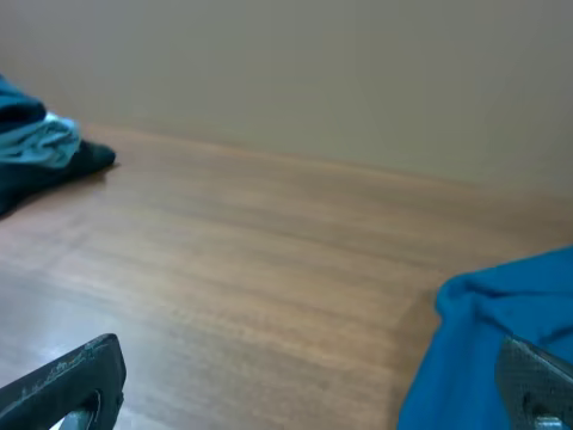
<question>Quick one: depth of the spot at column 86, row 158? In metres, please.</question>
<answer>About 0.576 metres</answer>
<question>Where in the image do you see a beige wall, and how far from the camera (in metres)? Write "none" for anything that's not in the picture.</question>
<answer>column 322, row 72, 0.565 metres</answer>
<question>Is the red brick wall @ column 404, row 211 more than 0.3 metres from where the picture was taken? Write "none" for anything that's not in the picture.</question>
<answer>none</answer>
